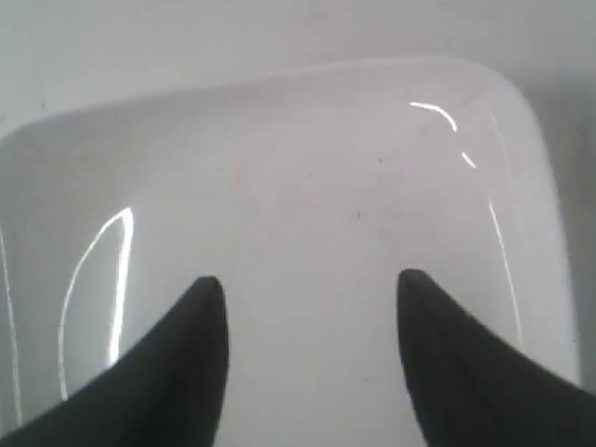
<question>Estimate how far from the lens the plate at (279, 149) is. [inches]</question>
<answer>8.9 inches</answer>
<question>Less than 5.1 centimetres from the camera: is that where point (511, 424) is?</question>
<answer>no</answer>
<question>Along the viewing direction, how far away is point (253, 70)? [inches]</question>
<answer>9.1 inches</answer>
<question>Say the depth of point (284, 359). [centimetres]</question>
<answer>22.7 centimetres</answer>
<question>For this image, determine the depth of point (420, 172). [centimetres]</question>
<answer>21.3 centimetres</answer>
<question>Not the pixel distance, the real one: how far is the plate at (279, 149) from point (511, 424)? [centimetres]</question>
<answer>15.9 centimetres</answer>
